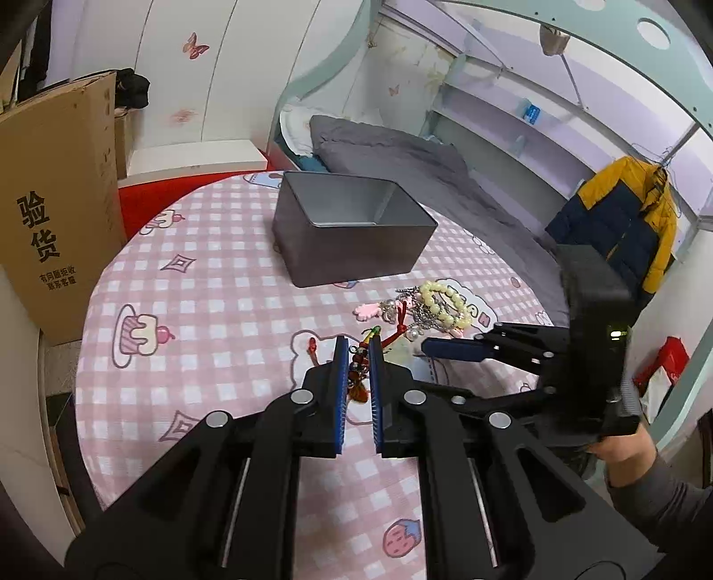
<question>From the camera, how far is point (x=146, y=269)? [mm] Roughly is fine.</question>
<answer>188</answer>
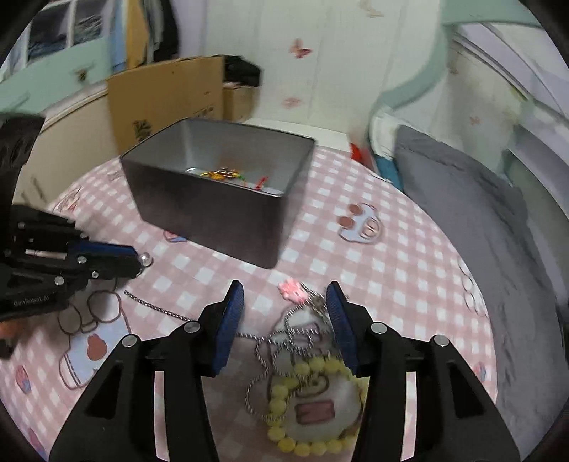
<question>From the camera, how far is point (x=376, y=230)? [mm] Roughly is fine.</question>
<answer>205</answer>
